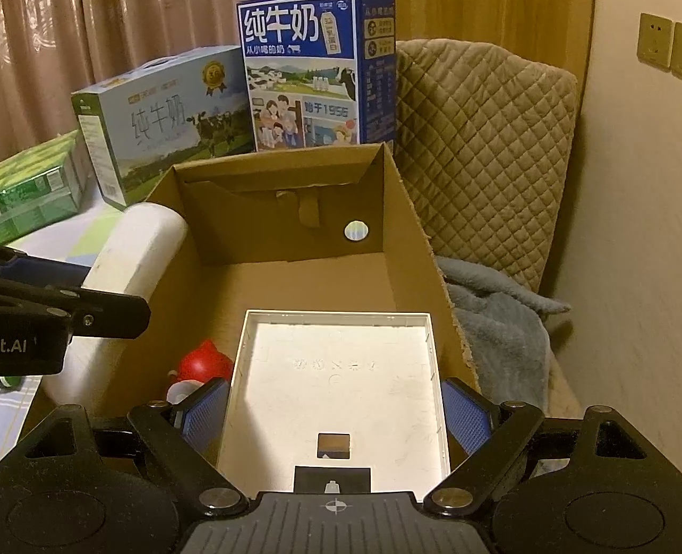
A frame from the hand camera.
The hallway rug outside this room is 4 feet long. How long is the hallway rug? 4 feet
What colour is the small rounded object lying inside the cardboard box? It is red.
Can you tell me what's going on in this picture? A robot gripper is holding a shallow white tray at an open cardboard box, with milk cartons, a padded chair and a cloth nearby.
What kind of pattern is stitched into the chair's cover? A quilted diamond pattern
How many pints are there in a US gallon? 8 pints
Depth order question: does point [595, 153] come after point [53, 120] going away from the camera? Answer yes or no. no
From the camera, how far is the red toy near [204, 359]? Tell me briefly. Maybe 280 millimetres.
